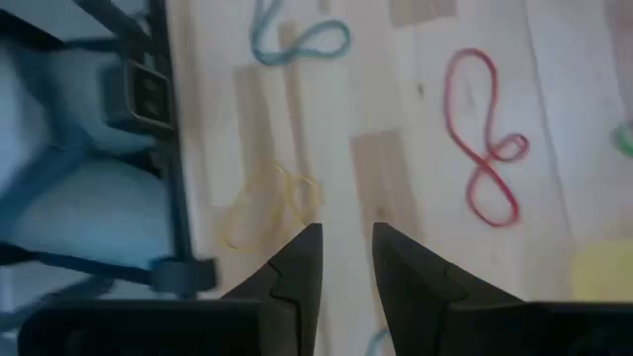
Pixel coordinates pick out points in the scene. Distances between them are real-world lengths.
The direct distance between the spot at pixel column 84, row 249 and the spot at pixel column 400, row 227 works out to 286 millimetres.
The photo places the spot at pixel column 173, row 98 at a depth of 272 millimetres.
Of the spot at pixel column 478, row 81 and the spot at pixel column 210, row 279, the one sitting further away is the spot at pixel column 210, row 279.
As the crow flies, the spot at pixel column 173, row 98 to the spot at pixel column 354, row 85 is 153 millimetres.
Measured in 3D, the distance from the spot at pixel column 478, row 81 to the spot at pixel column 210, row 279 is 254 millimetres.
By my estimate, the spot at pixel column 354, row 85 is 244 millimetres from the camera.
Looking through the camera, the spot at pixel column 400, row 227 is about 233 millimetres away.
